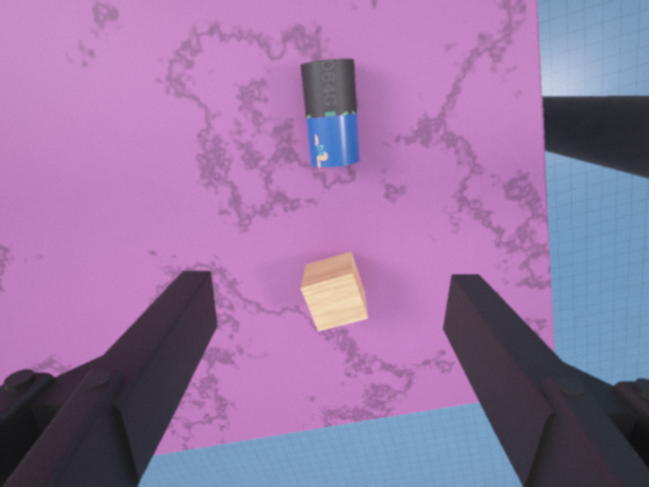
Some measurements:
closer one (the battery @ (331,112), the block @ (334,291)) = the battery
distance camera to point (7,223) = 28.6 cm
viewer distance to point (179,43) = 23.1 cm
